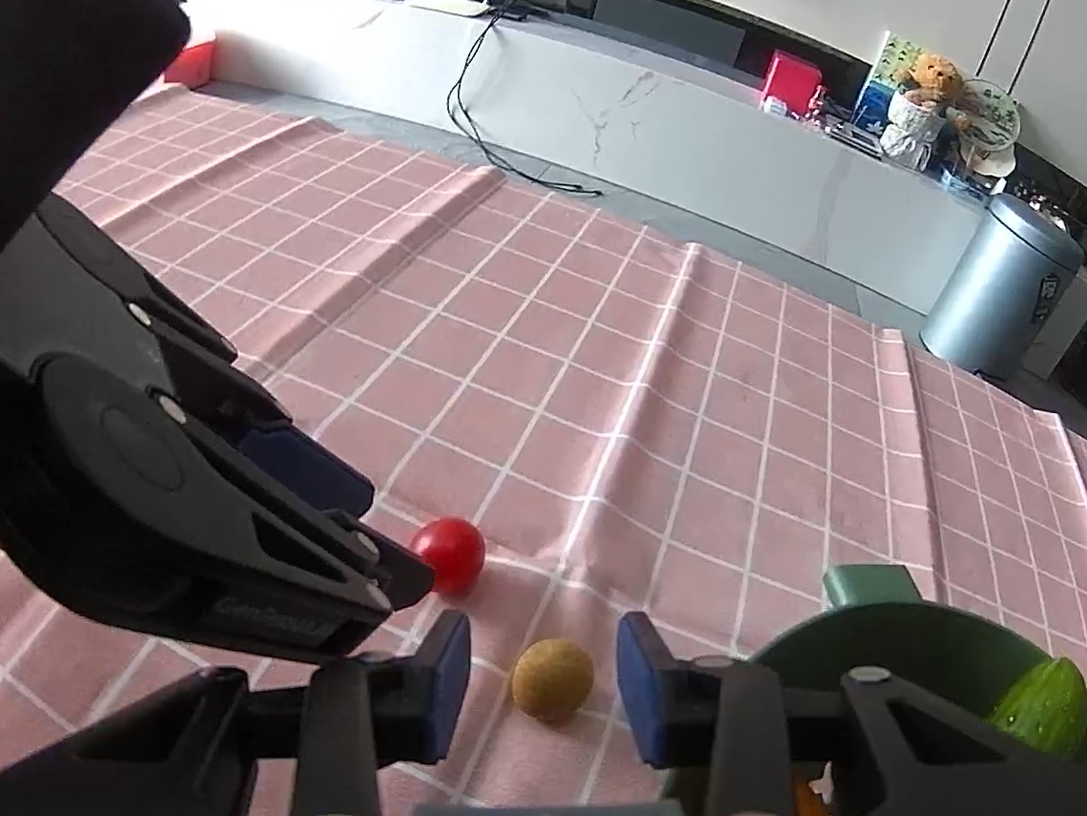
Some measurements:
Operator: camera to the small fruit distance pls
[A] 9.7 cm [B] 33.6 cm [C] 22.2 cm [D] 14.7 cm
Robot: [C] 22.2 cm
Operator: What's the grasp width for the small fruit?
[A] 2.7 cm [B] 5.6 cm
Robot: [A] 2.7 cm
